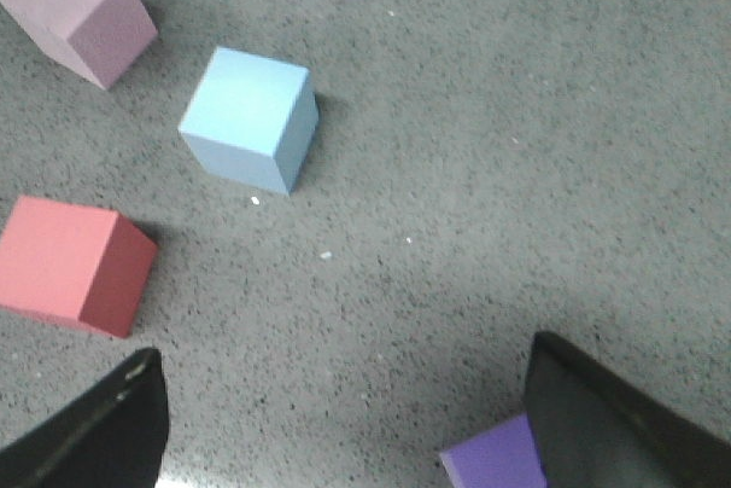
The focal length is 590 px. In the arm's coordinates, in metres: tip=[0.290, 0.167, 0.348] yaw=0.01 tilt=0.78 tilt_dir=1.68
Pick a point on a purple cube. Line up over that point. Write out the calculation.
Purple cube: at (493, 469)
Where the gripper would land: (398, 450)
Gap right in the image ≈ 0.044 m
Gap up in the image ≈ -0.011 m
Image right, in the arm's axes = (cos(yaw), sin(yaw)) = (cos(0.01), sin(0.01)) = (1.000, 0.010)
Image up, in the arm's axes = (-sin(yaw), cos(yaw)) = (-0.010, 1.000)
Move = gap right · image right + gap up · image up = 0.044 · (1.000, 0.010) + (-0.011) · (-0.010, 1.000) = (0.044, -0.011) m
Target = tip + move = (0.290, 0.167) + (0.044, -0.011) = (0.334, 0.156) m
Length of the move = √(0.044² + (-0.011)²) = 0.045 m
Lined up before moving (within 0.02 m)? 0.045 ≥ 0.02, so no
